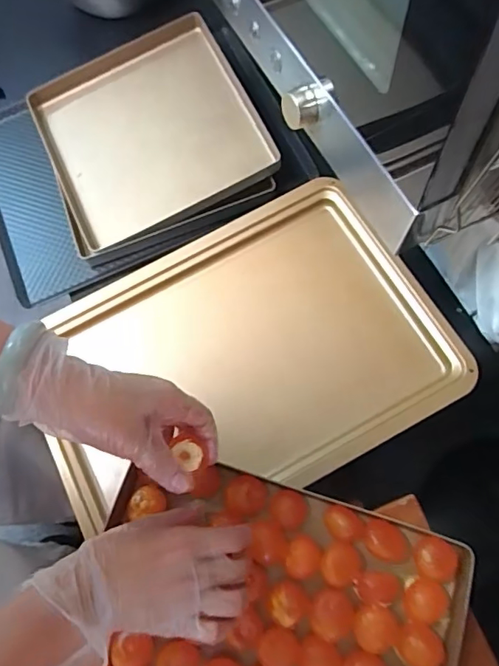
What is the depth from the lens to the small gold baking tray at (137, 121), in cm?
71.5
